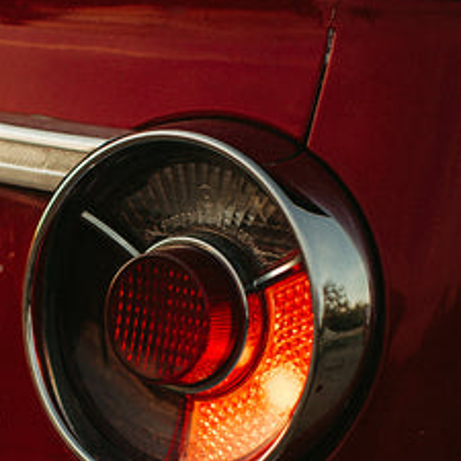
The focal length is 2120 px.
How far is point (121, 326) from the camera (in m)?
0.896
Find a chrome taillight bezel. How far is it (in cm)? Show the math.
Pixel: (328, 289)
Edges: (66, 441), (353, 207)
Span in pixels = √((353 − 66)² + (441 − 207)²) = 370 px
Actual span ≈ 15.3 cm
Depth = focal length × actual span / span in pixels = 2120 × 15.3 / 370 = 87.7 cm
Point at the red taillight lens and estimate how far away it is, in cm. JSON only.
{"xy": [195, 316], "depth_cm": 87.8}
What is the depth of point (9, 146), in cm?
95.2
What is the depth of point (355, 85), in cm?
88.4
